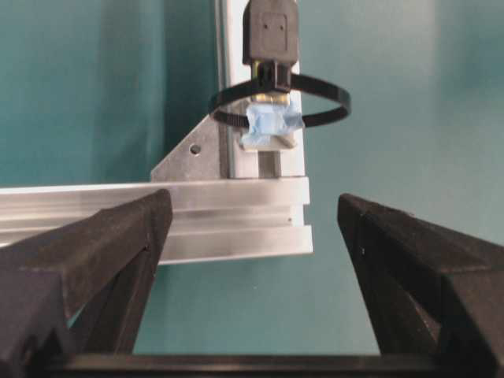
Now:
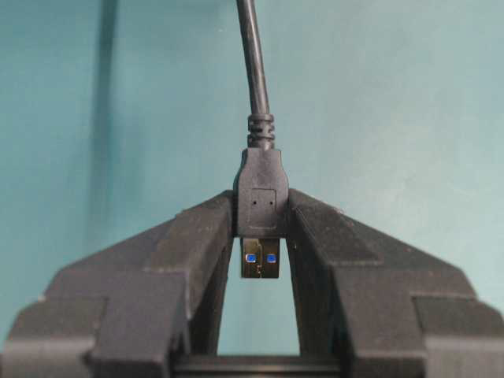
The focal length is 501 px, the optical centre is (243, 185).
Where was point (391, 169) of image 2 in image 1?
out of view
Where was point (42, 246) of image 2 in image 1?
out of view
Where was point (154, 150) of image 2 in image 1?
out of view
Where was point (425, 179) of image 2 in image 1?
out of view
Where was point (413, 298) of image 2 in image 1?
on the gripper
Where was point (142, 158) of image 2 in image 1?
out of view
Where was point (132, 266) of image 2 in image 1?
on the gripper
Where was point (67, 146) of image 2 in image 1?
out of view
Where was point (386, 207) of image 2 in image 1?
out of view
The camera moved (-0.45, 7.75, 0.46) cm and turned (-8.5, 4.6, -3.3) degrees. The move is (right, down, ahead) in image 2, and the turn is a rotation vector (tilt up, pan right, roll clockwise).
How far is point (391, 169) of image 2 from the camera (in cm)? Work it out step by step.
Same point in image 1: out of view, so can't triangulate
Depth by eye ≈ 24.7 cm
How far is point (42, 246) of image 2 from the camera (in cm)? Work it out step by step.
Same point in image 1: out of view, so can't triangulate
Depth by eye ≈ 20.6 cm
